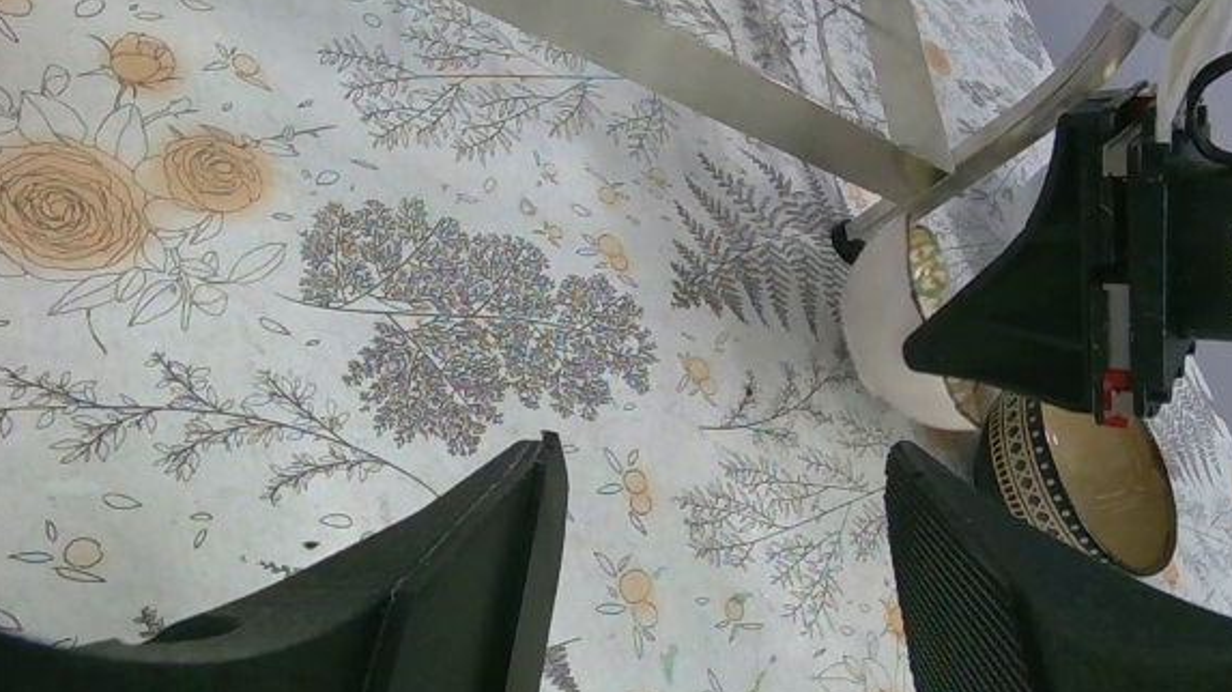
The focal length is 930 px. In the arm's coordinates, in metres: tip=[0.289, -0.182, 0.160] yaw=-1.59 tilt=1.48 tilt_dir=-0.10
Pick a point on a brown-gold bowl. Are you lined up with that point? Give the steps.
Brown-gold bowl: pixel (1065, 491)
Spot straight below the gripper: (368, 641)
Error right in the picture ≈ 0.267 m
Error up in the picture ≈ 0.097 m
Picture right, in the arm's axes = (cos(yaw), sin(yaw)) = (cos(-1.59), sin(-1.59)) = (-0.019, -1.000)
Picture up, in the arm's axes = (-sin(yaw), cos(yaw)) = (1.000, -0.019)
Move = error right · picture right + error up · picture up = 0.267 · (-0.019, -1.000) + 0.097 · (1.000, -0.019) = (0.092, -0.269) m
Goal = tip + move = (0.289, -0.182) + (0.092, -0.269) = (0.381, -0.451) m
Length of the move = √(0.092² + (-0.269)²) = 0.284 m
Lined up (within 0.02 m)? 0.284 ≥ 0.02, so no
